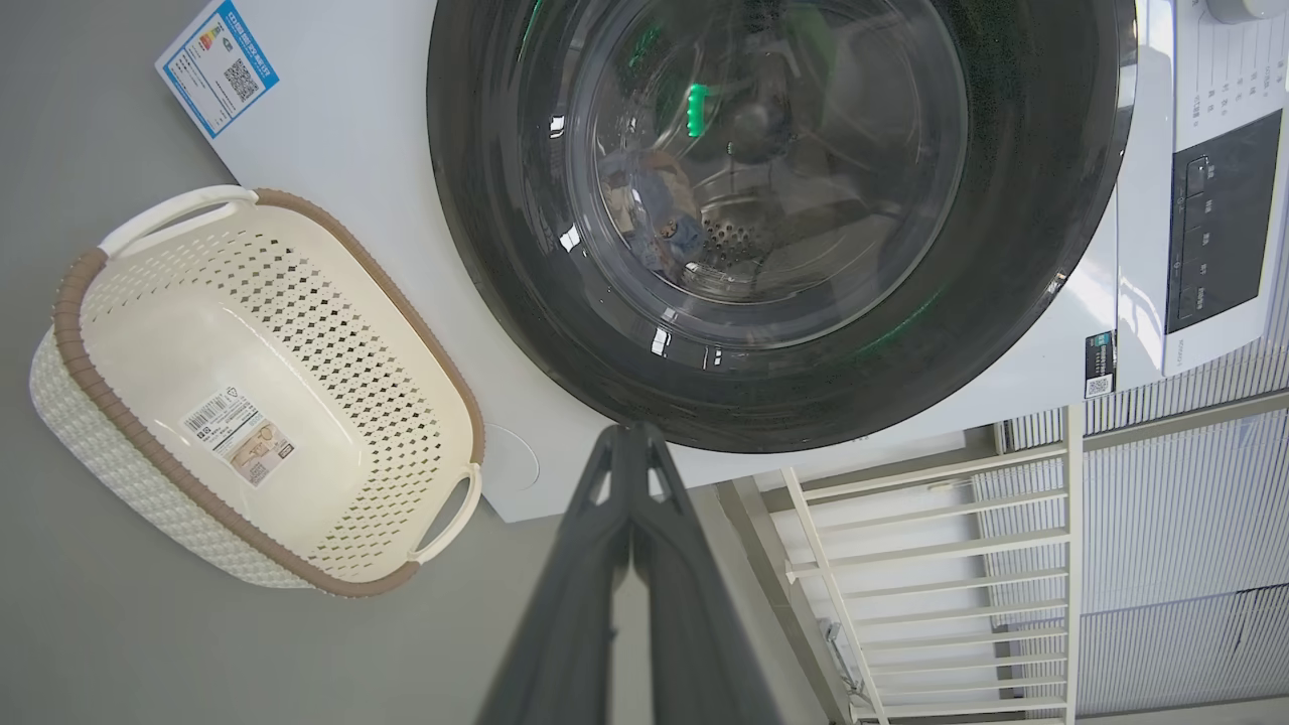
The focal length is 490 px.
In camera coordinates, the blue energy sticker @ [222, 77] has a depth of 38.7 centimetres.
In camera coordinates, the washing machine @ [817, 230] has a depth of 39.9 centimetres.
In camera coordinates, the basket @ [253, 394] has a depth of 41.9 centimetres.
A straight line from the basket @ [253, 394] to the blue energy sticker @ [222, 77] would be 26.5 centimetres long.
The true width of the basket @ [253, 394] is 28.1 centimetres.
